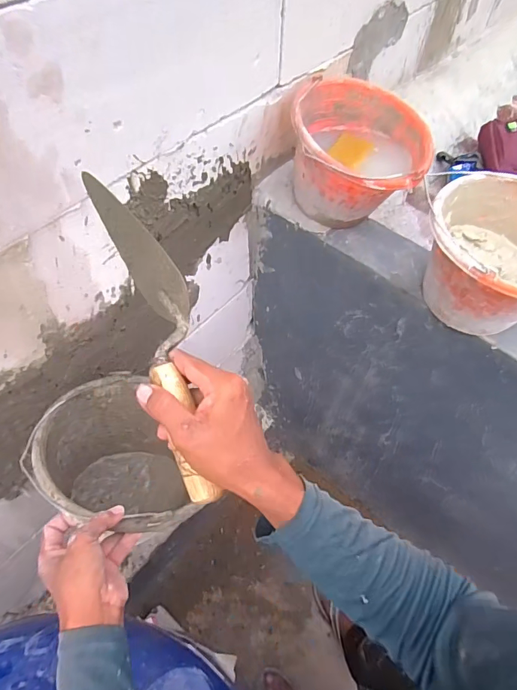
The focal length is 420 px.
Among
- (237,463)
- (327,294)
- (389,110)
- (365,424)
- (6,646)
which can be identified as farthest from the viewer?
(365,424)

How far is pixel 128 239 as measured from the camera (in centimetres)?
39.1

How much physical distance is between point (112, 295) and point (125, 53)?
12.68 inches

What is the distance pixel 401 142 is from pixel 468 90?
1.717ft

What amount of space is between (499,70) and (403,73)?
0.379 metres

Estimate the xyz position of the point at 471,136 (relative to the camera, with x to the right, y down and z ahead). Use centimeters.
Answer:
(52.4, -51.4, 104.6)

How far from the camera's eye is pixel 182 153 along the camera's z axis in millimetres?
617

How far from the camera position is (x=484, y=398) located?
0.769 meters

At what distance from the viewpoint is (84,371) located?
70.7cm

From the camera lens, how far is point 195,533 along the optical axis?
140.1 cm

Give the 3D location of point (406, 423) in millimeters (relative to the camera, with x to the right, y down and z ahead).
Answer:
(338, 180, 969)

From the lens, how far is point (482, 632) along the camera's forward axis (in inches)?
12.02

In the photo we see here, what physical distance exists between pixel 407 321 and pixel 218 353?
0.471 meters

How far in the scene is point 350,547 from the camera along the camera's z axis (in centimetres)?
35.6

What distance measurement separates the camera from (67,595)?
40.2 centimetres

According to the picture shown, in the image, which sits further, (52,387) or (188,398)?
(52,387)

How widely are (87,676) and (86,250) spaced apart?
474mm

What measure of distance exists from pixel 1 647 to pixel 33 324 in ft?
1.440

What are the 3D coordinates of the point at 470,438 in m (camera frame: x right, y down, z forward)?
(0.433, 0.190, 0.867)

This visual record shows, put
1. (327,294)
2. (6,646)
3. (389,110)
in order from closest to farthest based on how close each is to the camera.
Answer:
(6,646)
(389,110)
(327,294)

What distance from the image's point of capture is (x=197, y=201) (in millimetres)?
700

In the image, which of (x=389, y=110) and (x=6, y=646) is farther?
(x=389, y=110)

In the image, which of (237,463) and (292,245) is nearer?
(237,463)
